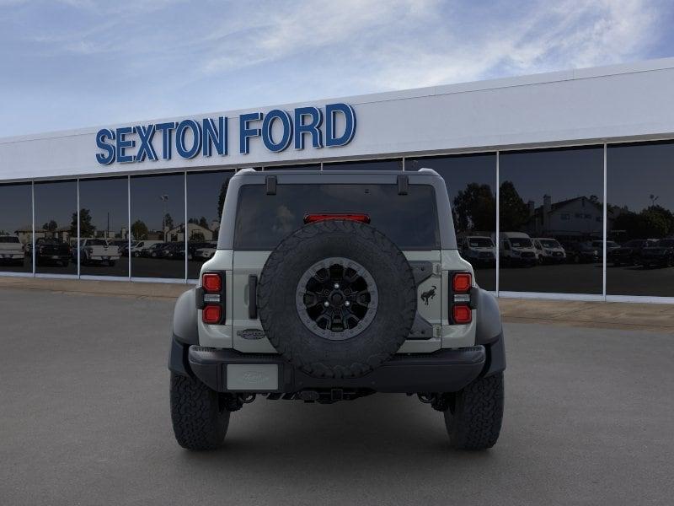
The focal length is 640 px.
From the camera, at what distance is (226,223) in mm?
4102

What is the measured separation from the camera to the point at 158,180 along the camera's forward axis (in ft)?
67.3

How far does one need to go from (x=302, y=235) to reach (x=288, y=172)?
32.2 inches

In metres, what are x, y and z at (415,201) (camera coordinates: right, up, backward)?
(0.52, 0.34, -4.27)

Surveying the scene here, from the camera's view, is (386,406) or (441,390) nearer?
(441,390)

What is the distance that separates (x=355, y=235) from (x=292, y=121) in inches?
555

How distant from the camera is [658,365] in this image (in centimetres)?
716

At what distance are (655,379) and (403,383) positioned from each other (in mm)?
3947

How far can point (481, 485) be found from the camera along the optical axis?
3.70 metres

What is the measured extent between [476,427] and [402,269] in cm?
133

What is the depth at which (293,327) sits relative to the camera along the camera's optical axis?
3.49 metres

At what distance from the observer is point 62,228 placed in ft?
74.0

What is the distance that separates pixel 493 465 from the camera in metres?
4.02

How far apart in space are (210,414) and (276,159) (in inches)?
545

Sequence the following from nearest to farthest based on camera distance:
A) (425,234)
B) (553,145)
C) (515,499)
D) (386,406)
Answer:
(515,499) → (425,234) → (386,406) → (553,145)

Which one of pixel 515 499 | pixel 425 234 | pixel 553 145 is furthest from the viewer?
pixel 553 145

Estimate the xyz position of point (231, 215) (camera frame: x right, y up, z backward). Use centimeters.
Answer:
(-68, 24, -413)

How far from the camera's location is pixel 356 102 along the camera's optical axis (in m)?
16.4

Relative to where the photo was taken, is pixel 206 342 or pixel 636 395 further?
pixel 636 395

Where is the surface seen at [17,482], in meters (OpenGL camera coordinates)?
(-1.86, -1.34, -3.75)

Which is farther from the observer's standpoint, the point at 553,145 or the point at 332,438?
the point at 553,145

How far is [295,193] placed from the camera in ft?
14.1

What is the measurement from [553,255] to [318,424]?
11.3 metres
